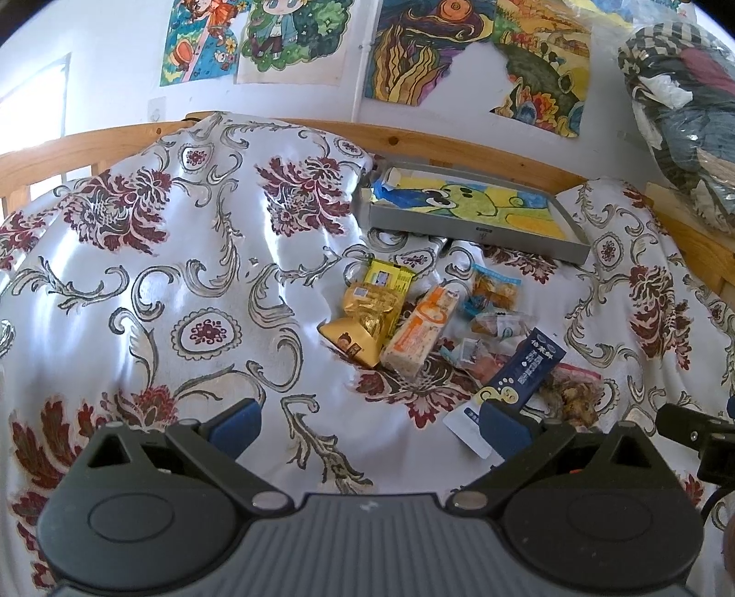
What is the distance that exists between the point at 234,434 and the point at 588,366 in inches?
14.69

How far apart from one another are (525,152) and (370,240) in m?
0.503

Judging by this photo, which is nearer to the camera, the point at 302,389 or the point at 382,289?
the point at 302,389

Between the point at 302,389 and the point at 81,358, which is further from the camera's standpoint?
the point at 302,389

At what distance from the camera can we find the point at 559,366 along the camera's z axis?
0.311 m

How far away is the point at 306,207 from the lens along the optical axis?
460 millimetres

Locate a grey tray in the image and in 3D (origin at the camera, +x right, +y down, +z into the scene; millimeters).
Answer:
(464, 234), at (135, -122, 471)

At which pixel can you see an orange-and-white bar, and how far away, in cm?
[421, 329], 32.5 cm

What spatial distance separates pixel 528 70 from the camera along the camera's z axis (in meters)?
0.572

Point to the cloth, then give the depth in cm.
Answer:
(184,276), 31.5 cm

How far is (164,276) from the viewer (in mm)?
289

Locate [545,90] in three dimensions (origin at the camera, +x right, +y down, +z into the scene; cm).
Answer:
(41.2, -54.2, 59.3)

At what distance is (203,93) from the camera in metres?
0.643

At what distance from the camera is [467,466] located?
0.223 m

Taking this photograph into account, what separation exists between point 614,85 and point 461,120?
1.507 feet

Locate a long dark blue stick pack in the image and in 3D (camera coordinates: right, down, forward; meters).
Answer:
(519, 374), at (0.131, 0.049, 0.278)

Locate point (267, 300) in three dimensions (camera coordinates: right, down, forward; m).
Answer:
(-0.101, -0.018, 0.322)

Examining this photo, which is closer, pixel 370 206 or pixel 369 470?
pixel 369 470

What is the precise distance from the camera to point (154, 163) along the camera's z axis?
1.197 feet

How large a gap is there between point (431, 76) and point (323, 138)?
1.055 feet

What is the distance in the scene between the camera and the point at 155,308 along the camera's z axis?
268 millimetres
